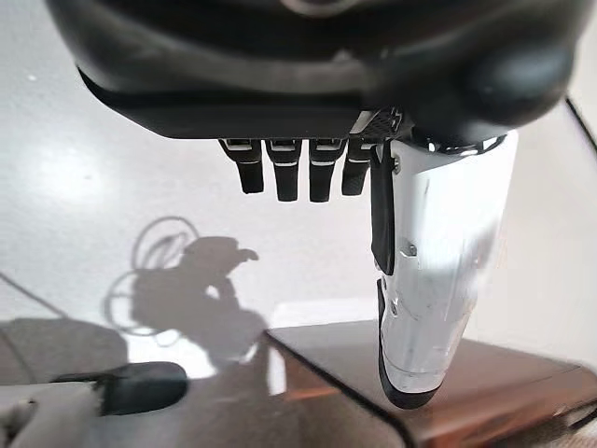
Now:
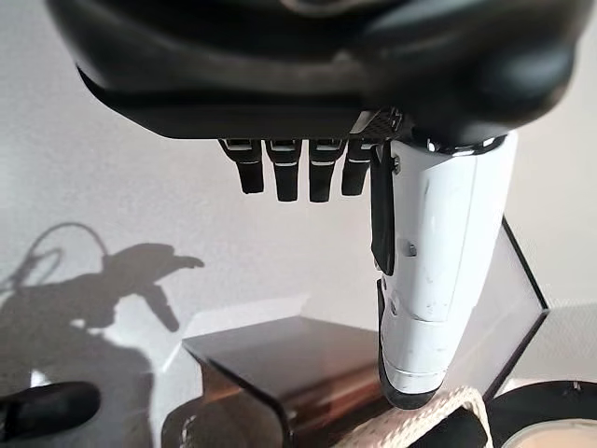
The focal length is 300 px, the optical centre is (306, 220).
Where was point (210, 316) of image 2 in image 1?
[292, 308]
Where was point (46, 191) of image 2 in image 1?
[144, 177]
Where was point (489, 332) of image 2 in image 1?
out of view
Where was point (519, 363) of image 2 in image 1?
out of view
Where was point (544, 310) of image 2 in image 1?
out of view
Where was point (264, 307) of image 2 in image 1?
[348, 303]
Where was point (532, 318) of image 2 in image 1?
out of view
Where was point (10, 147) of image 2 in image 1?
[116, 136]
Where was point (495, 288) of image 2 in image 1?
out of view
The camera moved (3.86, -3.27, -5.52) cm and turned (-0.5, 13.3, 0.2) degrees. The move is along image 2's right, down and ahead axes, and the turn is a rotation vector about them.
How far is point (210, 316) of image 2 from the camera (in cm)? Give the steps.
In image 1: (292, 308)
Lens distortion: small
Corrected for the turn = (292, 308) rotated by (0.5, -13.3, -0.2) degrees = (221, 309)
Disparity in x = 221 − 210 = 11 px
Pixels from centre = 221 − 306 = -85 px
Depth = (focal length × move right − pixels from centre × move ahead) / disparity = (300 × 3.86 − (-85) × (-5.52)) / 11 = (1158 − 469.2) / 11 = 688.8 / 11 = 62.6 cm
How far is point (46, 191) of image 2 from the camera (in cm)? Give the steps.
In image 1: (144, 177)
Lens distortion: small
Corrected for the turn = (144, 177) rotated by (0.5, -13.3, -0.2) degrees = (38, 167)
Disparity in y = 167 − 191 = -24 px
Pixels from centre = 167 − 220 = -53 px
Depth = (focal length × move down − pixels from centre × move ahead) / disparity = (300 × (-3.27) − (-53) × (-5.52)) / (-24) = (-981 − 292.56) / (-24) = -1273.56 / (-24) = 53.1 cm
